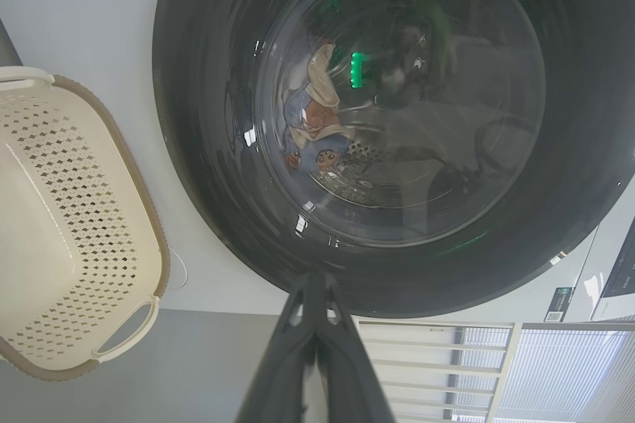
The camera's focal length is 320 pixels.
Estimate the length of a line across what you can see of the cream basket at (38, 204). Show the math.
Real size ≈ 28.8 cm
Edges: (38, 69), (38, 377)
Size in pixels = 377 - 69 = 308 px
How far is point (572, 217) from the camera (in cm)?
29.9
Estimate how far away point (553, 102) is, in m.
0.274
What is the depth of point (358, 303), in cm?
40.0
